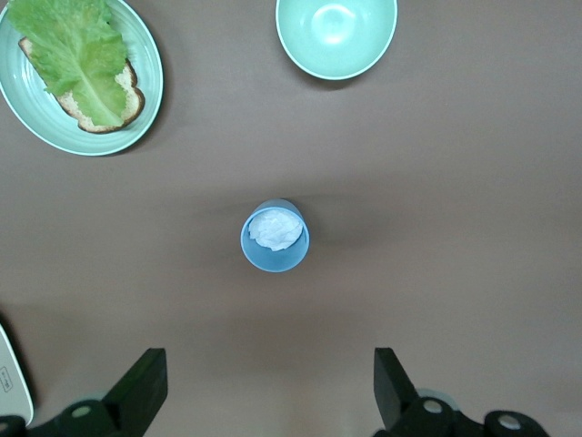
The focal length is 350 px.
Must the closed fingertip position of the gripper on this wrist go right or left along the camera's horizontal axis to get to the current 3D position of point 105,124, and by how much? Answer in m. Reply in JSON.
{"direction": "left", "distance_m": 0.213}

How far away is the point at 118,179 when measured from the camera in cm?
48.6

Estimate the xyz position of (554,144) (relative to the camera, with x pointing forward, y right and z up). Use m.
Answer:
(0.484, 0.361, 0.108)

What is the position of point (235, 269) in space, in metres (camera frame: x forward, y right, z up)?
(0.527, -0.086, -0.071)

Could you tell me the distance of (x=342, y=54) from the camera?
433mm

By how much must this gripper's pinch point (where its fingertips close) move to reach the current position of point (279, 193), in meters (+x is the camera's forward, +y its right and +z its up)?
(0.332, -0.010, 0.103)

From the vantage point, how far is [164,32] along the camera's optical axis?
0.436 meters

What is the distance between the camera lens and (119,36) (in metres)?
0.414

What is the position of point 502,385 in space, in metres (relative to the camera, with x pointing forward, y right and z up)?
(0.595, 0.355, -0.278)

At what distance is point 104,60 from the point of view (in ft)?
1.386

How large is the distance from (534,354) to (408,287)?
10.05 inches

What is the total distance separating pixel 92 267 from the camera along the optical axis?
1.708 ft

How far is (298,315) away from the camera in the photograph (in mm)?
550

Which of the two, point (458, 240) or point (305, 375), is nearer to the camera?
point (458, 240)

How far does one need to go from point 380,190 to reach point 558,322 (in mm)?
373

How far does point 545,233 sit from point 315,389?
0.434 m

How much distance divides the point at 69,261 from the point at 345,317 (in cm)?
42.3

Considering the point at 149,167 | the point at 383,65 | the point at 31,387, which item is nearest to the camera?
the point at 383,65

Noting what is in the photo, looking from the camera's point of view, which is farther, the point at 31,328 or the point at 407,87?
the point at 31,328

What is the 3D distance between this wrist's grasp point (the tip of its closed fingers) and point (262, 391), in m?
0.479

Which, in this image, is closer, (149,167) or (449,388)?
(149,167)

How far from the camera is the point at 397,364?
0.132 metres

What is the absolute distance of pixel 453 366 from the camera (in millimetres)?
582

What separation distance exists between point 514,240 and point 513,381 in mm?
257

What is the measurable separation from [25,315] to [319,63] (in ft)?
1.872

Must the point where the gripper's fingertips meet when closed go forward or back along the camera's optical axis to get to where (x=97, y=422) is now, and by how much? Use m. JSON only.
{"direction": "back", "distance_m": 0.067}

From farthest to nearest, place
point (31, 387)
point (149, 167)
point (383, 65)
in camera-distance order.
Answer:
point (31, 387) → point (149, 167) → point (383, 65)
